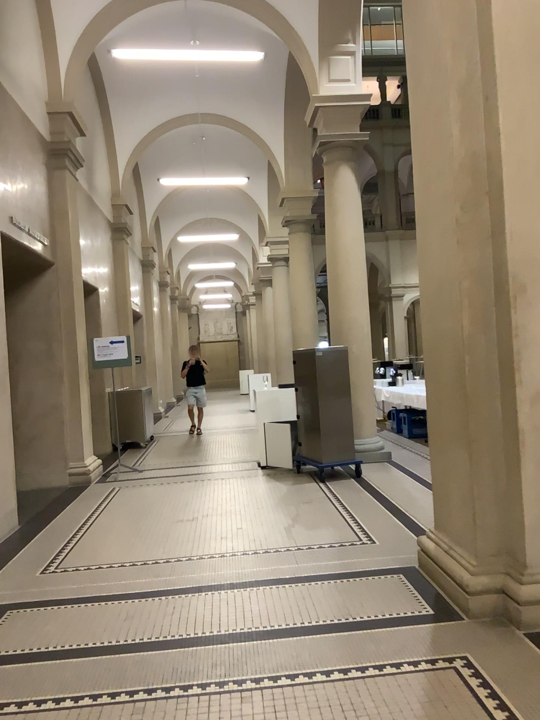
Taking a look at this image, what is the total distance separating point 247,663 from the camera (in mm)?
2768

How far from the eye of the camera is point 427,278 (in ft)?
11.1

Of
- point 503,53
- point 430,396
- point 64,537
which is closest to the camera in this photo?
point 503,53

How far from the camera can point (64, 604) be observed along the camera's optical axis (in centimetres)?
357

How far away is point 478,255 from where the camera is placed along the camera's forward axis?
318 centimetres

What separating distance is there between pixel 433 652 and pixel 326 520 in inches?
85.9

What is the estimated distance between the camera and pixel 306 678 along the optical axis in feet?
8.63

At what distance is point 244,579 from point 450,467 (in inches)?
57.4

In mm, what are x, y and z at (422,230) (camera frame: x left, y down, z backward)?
(-866, -731, -3449)

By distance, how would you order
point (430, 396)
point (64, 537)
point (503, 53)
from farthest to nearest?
1. point (64, 537)
2. point (430, 396)
3. point (503, 53)

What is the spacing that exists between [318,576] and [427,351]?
1.56 m

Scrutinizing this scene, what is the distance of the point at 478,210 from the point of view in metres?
3.15

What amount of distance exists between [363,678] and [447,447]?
1.36 meters

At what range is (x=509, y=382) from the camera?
3117mm

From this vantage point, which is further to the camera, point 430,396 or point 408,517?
point 408,517

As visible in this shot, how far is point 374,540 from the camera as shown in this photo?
4.39 meters

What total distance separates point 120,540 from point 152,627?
63.6 inches

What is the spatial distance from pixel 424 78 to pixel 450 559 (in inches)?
109

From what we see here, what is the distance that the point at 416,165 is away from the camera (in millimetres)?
3672

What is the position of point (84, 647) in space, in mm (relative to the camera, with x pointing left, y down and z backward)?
(938, 1452, -3016)

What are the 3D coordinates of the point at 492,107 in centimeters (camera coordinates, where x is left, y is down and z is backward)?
(-115, -130, -311)

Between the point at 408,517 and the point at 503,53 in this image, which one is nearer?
the point at 503,53
